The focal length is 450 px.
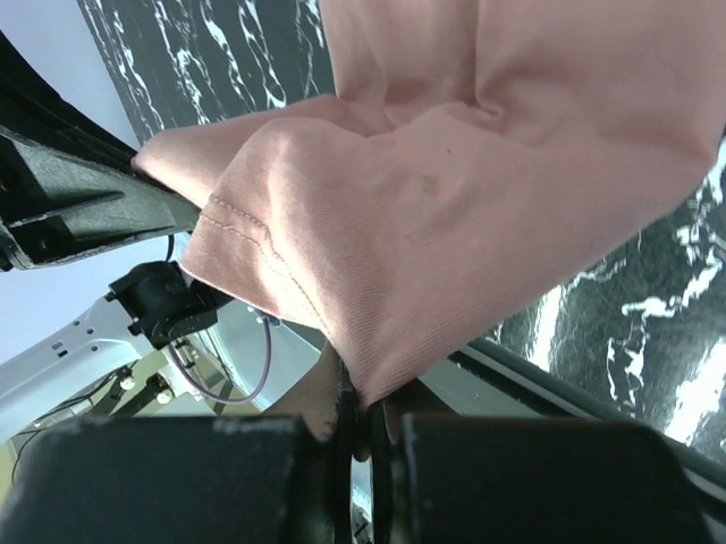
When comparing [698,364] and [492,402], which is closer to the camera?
[698,364]

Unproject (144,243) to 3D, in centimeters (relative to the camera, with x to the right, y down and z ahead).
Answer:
(-39.3, -6.0, 77.9)

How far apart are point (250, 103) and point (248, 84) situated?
17 mm

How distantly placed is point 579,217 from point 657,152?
0.047 meters

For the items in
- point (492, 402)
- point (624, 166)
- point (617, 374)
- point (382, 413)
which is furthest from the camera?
point (492, 402)

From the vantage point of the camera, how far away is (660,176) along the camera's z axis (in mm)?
159

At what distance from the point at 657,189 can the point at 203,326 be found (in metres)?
0.476

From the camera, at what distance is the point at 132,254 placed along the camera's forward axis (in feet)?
2.527

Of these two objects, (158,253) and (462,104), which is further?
(158,253)

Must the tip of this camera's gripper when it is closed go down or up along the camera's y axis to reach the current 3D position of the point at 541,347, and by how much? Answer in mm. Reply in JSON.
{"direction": "down", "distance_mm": 24}

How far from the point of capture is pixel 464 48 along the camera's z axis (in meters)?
0.198

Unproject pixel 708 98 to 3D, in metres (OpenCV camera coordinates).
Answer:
(0.114, -0.060, 0.148)

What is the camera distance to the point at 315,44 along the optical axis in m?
0.277

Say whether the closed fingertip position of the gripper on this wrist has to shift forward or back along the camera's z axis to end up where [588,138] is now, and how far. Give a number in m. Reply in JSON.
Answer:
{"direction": "forward", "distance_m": 0.020}

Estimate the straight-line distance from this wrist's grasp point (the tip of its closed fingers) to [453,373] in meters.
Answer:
0.223

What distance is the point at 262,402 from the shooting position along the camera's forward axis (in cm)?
94.0

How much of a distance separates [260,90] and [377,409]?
12.87 inches

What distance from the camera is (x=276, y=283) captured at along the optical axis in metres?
0.134

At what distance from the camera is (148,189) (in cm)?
20.0

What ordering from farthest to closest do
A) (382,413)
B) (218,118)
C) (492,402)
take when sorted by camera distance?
1. (218,118)
2. (492,402)
3. (382,413)

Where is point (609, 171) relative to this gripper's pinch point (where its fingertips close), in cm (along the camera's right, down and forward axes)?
(8.9, -5.7, 1.0)

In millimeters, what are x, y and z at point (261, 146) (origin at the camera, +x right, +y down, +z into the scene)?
(-33, -41, 139)

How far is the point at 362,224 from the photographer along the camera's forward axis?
0.406ft

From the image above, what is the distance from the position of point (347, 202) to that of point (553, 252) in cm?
6.4

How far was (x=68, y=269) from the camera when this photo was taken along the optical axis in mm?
701

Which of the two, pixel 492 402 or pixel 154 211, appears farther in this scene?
pixel 492 402

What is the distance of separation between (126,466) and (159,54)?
1.674 ft
